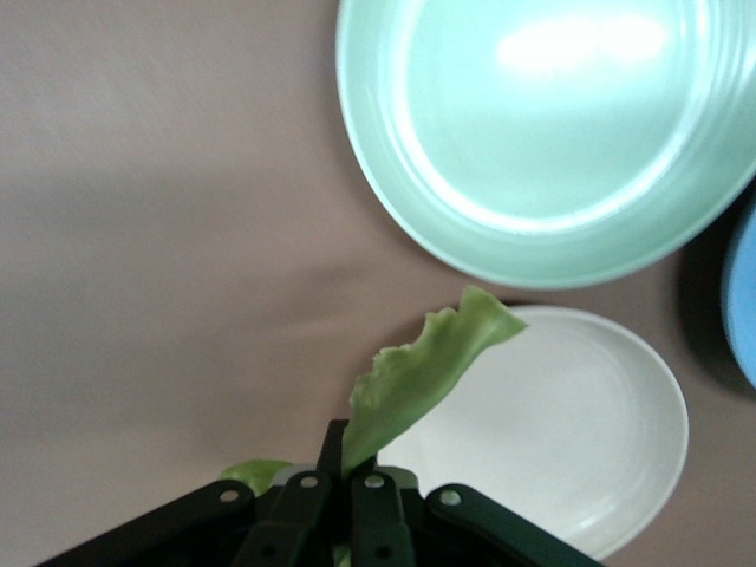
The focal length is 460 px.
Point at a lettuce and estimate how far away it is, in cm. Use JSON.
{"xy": [414, 376], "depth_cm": 13.3}
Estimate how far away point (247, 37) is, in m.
0.209
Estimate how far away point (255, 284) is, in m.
0.251
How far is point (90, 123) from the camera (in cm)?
22.1
